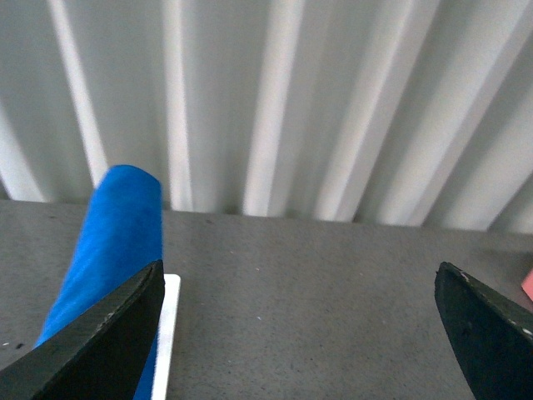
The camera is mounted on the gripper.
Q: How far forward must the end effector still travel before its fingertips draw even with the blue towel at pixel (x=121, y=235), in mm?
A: 203mm
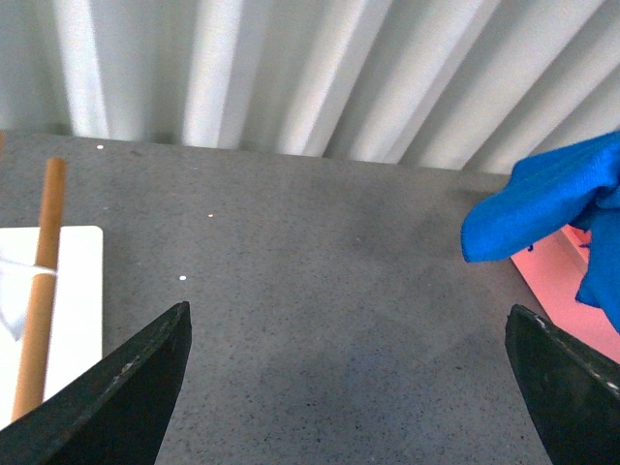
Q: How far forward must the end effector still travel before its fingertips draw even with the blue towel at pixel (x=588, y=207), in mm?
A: 221mm
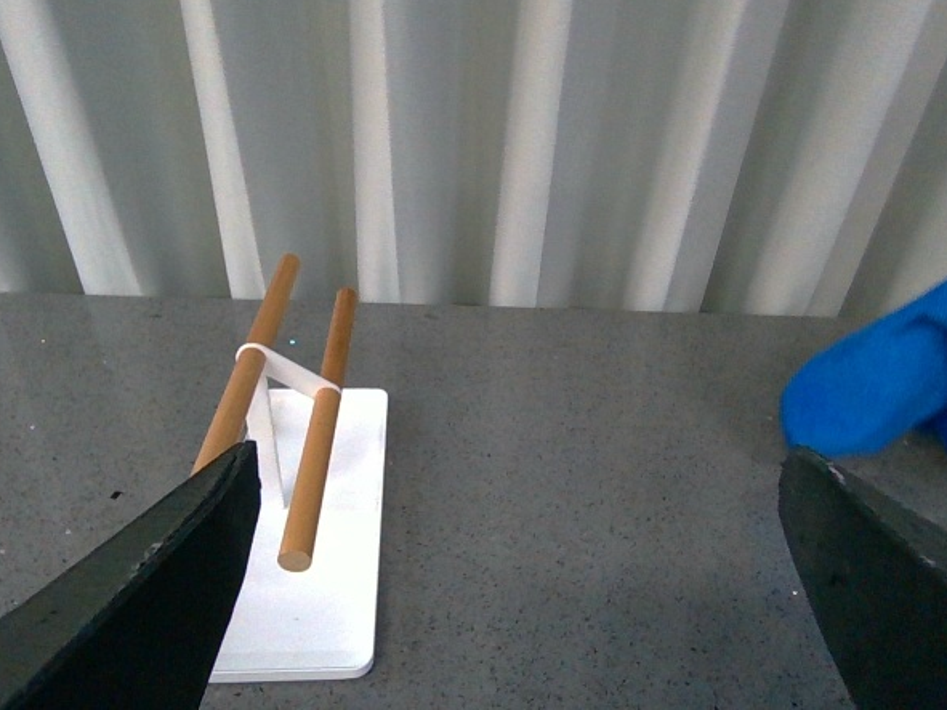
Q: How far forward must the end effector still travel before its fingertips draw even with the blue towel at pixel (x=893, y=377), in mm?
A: 288mm
